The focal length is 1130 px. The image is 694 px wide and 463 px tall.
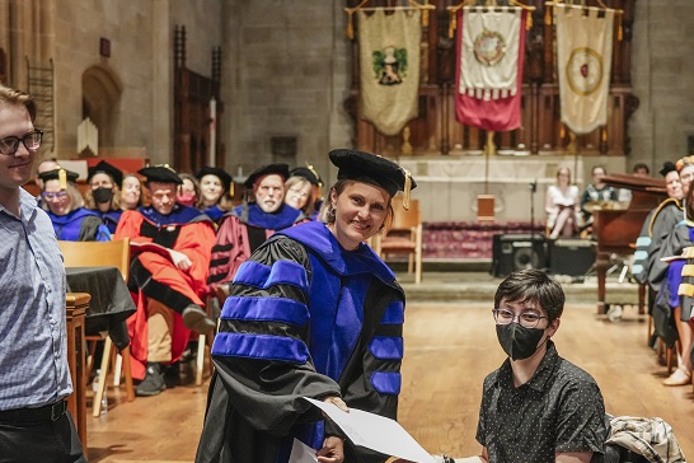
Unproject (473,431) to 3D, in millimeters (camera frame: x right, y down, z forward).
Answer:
(597, 945, 5303)

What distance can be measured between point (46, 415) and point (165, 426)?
2.96 metres

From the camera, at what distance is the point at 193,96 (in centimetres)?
1744

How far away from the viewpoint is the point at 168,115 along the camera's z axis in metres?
16.4

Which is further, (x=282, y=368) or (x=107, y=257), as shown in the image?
(x=107, y=257)

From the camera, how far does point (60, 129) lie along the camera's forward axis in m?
12.7

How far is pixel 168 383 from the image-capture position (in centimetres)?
716

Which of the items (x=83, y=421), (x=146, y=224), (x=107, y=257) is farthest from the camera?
(x=146, y=224)

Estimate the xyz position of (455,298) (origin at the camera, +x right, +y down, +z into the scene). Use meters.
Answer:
(1.23, 0.75, 12.77)

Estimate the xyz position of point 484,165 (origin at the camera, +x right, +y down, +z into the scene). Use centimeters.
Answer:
(213, -101, 1760)

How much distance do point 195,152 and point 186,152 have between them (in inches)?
34.1

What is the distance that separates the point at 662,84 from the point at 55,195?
13.6m

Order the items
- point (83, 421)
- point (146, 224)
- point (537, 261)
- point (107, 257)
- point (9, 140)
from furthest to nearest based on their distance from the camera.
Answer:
point (537, 261) → point (146, 224) → point (107, 257) → point (83, 421) → point (9, 140)

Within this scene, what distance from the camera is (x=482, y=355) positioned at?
8.14 meters

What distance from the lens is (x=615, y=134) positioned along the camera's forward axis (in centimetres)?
1816

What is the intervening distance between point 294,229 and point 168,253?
395 cm

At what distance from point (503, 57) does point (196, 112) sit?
4.77 metres

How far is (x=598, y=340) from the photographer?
8.94m

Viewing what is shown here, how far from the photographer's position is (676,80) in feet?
61.2

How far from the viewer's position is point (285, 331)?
9.49ft

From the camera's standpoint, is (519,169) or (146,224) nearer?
(146,224)

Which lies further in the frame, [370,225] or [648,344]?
[648,344]

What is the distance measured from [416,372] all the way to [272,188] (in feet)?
4.89
